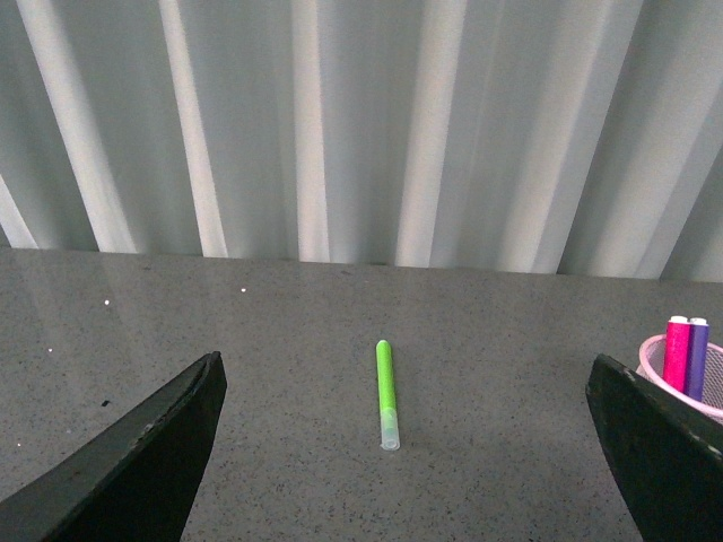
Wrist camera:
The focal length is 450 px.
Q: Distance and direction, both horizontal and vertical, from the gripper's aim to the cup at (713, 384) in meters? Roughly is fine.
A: Move 0.31 m right and 0.21 m down.
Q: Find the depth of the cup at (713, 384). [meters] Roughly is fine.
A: About 0.40 m.
